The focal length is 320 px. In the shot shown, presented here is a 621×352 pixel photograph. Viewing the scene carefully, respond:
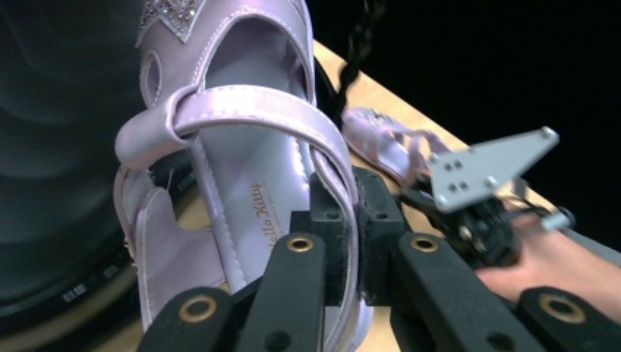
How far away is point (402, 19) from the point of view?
86.8cm

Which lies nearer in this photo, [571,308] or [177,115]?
[571,308]

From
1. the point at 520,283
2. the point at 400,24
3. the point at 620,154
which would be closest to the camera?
the point at 520,283

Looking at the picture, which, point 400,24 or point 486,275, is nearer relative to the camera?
point 486,275

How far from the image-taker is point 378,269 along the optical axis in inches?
3.24

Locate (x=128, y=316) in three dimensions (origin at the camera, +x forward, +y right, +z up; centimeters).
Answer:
(21.6, -12.5, -9.6)

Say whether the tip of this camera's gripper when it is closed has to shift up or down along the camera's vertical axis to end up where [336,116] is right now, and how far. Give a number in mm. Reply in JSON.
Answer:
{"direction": "up", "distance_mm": 59}

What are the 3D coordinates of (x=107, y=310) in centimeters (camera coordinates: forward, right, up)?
(21.6, -13.9, -9.2)

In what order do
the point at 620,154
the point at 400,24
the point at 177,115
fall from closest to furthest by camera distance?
1. the point at 177,115
2. the point at 620,154
3. the point at 400,24

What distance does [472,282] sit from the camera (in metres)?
0.060

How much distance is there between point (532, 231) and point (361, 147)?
0.198 m

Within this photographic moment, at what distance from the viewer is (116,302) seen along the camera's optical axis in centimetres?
22.0

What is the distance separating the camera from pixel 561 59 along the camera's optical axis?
68.7cm

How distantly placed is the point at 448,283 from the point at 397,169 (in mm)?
335

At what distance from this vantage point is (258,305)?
0.182 feet

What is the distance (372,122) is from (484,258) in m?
0.203

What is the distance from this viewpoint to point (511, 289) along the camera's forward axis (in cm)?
23.2

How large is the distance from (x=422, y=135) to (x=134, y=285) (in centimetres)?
32.9

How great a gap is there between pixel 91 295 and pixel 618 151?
0.959 meters

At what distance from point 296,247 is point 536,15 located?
0.864 m

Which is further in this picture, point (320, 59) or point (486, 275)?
point (320, 59)

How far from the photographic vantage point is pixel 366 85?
534 millimetres

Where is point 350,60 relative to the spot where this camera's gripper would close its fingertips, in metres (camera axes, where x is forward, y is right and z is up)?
(0.129, 0.021, 0.095)

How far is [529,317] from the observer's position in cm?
5.5

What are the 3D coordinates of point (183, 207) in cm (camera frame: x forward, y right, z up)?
(29.4, -11.7, -2.9)

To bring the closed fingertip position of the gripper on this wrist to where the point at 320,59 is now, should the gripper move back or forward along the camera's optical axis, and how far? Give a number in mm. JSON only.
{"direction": "forward", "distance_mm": 435}

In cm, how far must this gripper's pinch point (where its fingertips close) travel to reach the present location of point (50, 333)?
21.5
